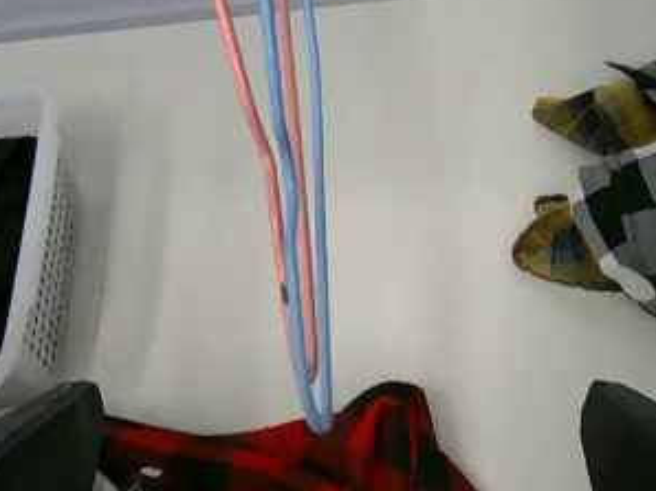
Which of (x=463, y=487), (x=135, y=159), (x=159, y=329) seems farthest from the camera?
(x=135, y=159)

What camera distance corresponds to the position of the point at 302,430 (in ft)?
1.816

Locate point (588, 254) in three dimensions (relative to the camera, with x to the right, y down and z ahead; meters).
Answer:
(0.160, 0.006, 0.525)

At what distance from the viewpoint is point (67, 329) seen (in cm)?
66.7

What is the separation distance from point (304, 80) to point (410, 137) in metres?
0.116

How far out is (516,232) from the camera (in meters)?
0.593

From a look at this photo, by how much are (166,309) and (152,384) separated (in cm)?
6.0

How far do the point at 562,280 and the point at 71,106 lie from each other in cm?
47.6

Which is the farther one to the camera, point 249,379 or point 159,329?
point 159,329

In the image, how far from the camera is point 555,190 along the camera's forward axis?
1.972 ft

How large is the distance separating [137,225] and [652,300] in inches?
15.74

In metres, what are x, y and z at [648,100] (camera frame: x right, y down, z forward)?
(0.211, -0.095, 0.566)

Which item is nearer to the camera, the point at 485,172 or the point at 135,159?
the point at 485,172

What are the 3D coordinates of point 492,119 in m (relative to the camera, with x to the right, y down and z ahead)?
(0.123, -0.093, 0.647)

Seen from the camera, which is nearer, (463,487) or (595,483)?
(595,483)

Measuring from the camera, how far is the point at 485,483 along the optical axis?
1.682 ft

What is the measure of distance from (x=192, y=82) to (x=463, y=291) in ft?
1.068

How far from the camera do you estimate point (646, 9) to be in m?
0.656

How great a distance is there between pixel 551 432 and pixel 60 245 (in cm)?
38.7

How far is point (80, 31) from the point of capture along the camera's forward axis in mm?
855

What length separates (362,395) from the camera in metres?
0.514

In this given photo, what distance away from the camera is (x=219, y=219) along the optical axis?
2.214 feet

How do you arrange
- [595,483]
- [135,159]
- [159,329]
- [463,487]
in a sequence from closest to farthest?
[595,483] → [463,487] → [159,329] → [135,159]
